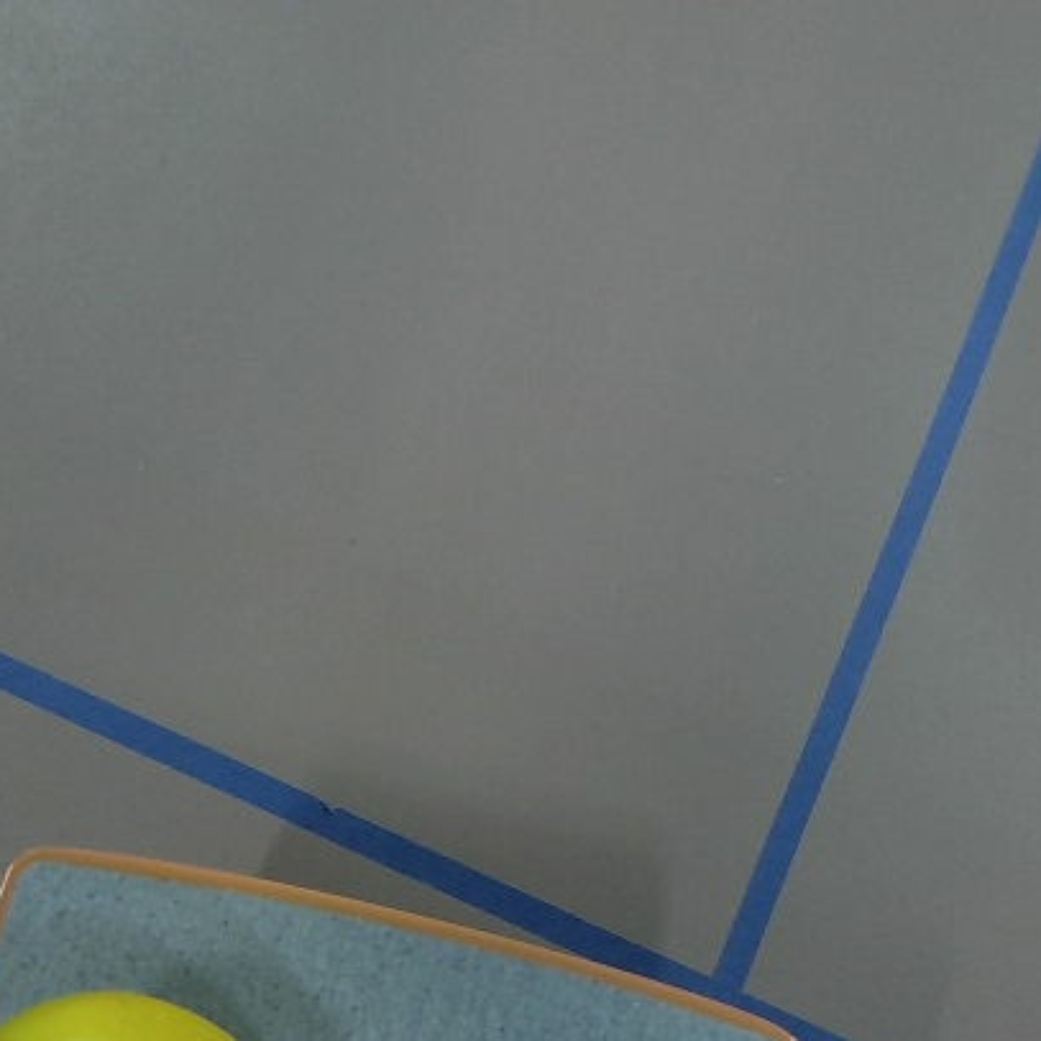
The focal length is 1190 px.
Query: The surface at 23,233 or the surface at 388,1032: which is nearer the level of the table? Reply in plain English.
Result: It's the surface at 23,233.
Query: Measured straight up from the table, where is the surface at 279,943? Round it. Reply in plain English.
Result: Its height is 0.06 m.
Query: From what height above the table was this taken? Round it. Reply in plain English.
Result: It's 0.38 m up.
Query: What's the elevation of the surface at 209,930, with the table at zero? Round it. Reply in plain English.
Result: Its height is 0.06 m.
